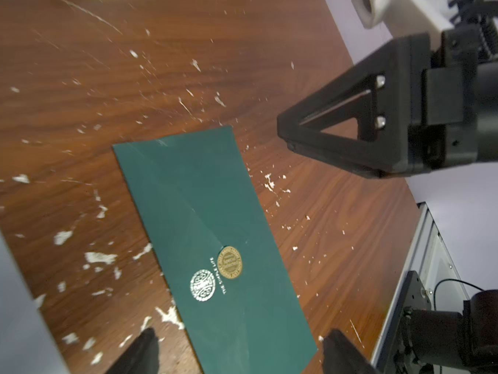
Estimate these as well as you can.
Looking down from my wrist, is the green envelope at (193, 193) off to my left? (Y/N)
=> Y
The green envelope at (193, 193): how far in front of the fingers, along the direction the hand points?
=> 11.5 cm
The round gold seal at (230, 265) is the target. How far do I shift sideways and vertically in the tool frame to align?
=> 0.8 cm to the left; 5.4 cm down
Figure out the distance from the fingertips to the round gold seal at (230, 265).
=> 11.0 cm
